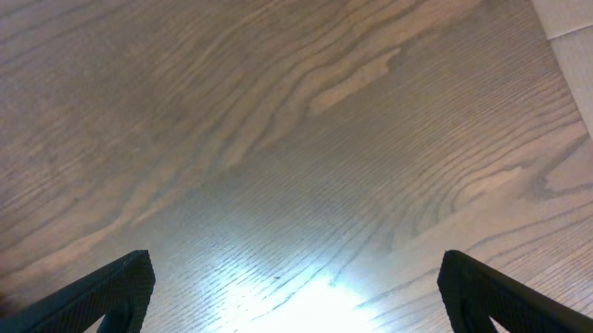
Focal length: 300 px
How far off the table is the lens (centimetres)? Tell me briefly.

The lens's height over the table is 32.5 centimetres.

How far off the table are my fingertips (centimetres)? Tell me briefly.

The tool tip's height over the table is 23.5 centimetres.

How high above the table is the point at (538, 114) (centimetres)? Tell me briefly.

The point at (538, 114) is 0.0 centimetres above the table.

